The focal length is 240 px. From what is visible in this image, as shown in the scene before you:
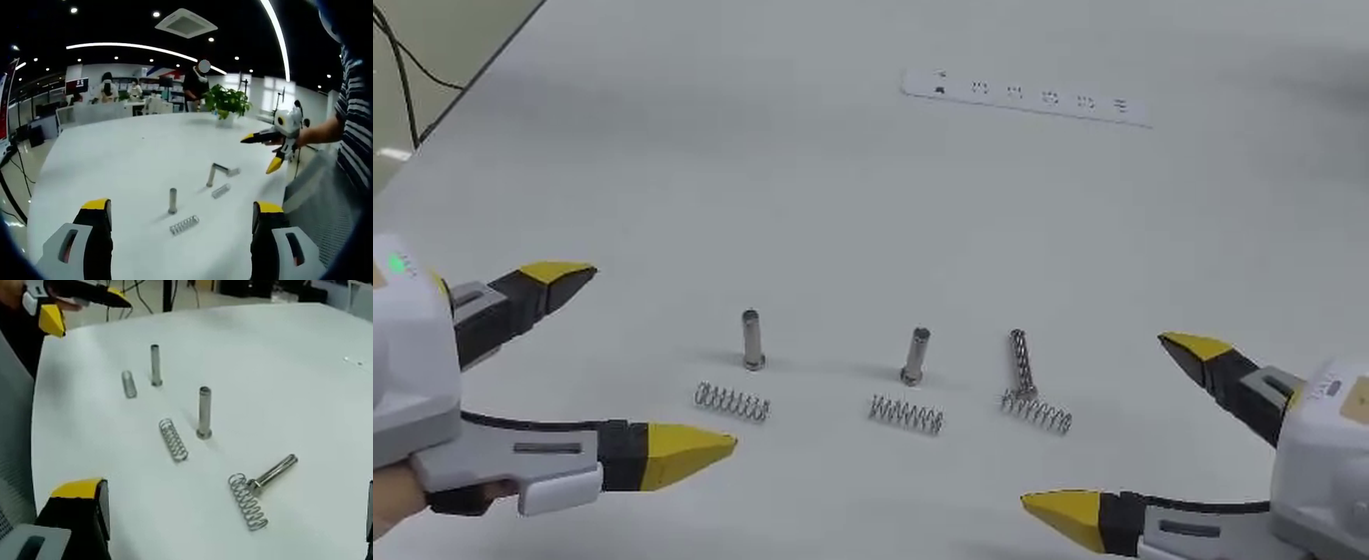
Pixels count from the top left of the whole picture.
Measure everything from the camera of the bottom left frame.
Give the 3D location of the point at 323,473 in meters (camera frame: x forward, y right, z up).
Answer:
(0.201, 0.132, -0.059)

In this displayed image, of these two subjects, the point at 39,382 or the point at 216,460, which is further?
the point at 39,382

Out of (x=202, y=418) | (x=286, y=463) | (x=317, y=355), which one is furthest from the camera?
(x=317, y=355)

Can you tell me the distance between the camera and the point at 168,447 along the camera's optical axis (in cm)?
24.2

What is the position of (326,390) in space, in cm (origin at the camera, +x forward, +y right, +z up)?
(31.9, 21.8, 4.1)

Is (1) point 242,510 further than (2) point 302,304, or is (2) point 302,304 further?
(2) point 302,304

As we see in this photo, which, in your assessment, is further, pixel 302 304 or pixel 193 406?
pixel 302 304

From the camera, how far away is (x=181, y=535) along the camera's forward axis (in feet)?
0.552

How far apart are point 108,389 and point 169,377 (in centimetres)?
9.4

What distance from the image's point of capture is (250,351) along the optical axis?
0.431m

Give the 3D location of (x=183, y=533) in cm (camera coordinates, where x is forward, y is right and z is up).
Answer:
(16.9, -0.5, -8.9)

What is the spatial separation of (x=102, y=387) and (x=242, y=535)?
271mm

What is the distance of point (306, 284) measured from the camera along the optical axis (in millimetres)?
3711

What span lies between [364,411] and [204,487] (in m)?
0.261

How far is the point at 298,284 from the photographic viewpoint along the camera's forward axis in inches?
157.69

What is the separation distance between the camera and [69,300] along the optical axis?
282mm

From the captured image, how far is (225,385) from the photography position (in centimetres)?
33.6

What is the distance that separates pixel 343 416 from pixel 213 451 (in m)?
0.189

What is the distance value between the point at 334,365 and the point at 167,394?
1.110 ft

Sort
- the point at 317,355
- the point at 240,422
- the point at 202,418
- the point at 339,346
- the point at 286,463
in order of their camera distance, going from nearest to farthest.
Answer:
the point at 286,463, the point at 202,418, the point at 240,422, the point at 317,355, the point at 339,346

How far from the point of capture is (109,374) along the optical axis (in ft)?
1.185

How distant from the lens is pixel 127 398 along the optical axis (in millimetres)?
310

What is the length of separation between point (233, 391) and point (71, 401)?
230 mm
